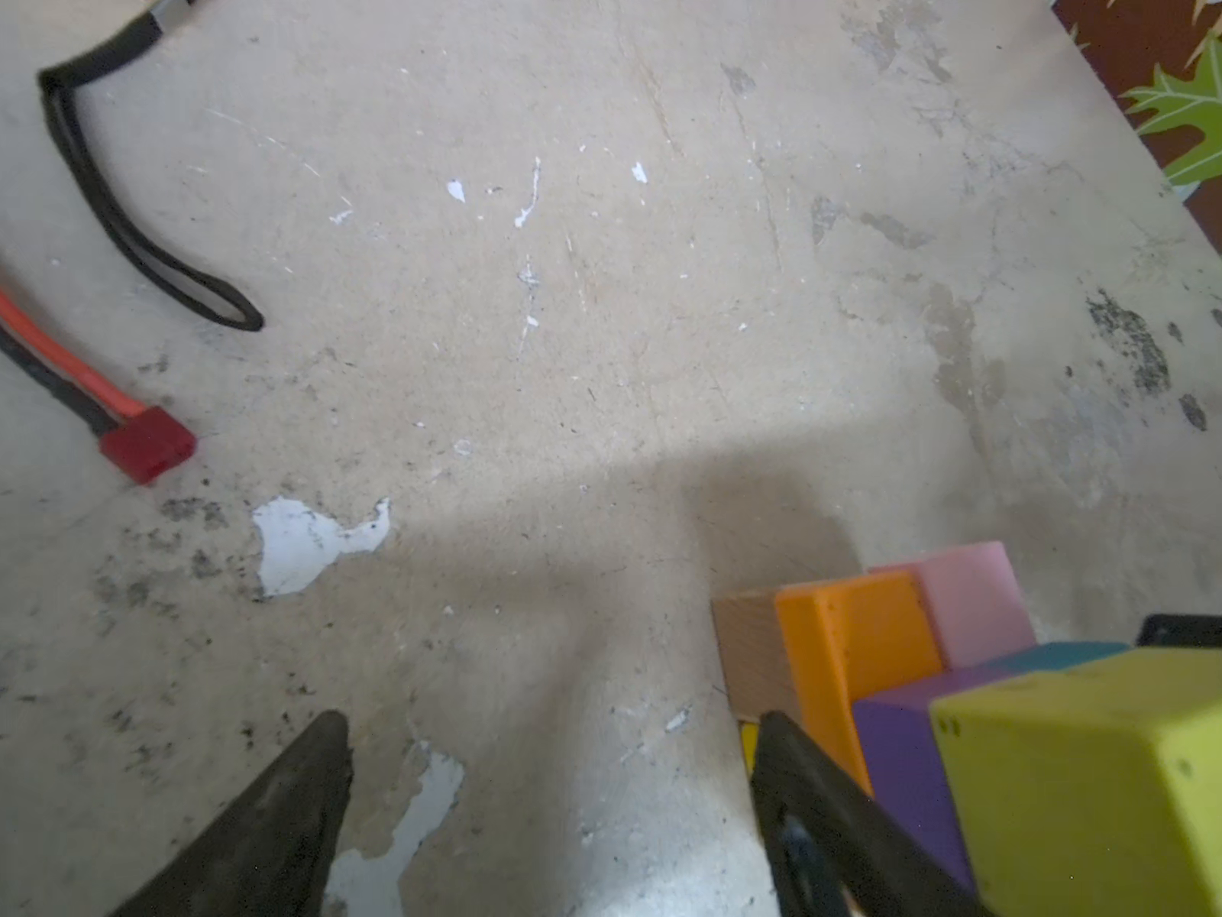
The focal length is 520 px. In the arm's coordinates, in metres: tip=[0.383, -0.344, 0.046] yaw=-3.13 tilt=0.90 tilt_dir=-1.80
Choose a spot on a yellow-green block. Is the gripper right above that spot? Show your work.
Yellow-green block: at (1123, 785)
Spot straight below the gripper: (510, 735)
Offset right in the picture ≈ 0.056 m
Offset up in the picture ≈ -0.001 m
Picture right, in the arm's axes = (cos(yaw), sin(yaw)) = (cos(-3.13), sin(-3.13)) = (-1.000, -0.012)
Picture up, in the arm's axes = (-sin(yaw), cos(yaw)) = (0.012, -1.000)
Move = offset right × picture right + offset up × picture up = 0.056 × (-1.000, -0.012) + (-0.001) × (0.012, -1.000) = (-0.056, 0.000) m
Target = tip + move = (0.383, -0.344) + (-0.056, 0.000) = (0.327, -0.344) m
Distance to move = √((-0.056)² + 0.000²) = 0.056 m
Lined up (within 0.02 m)? 0.056 ≥ 0.02, so no
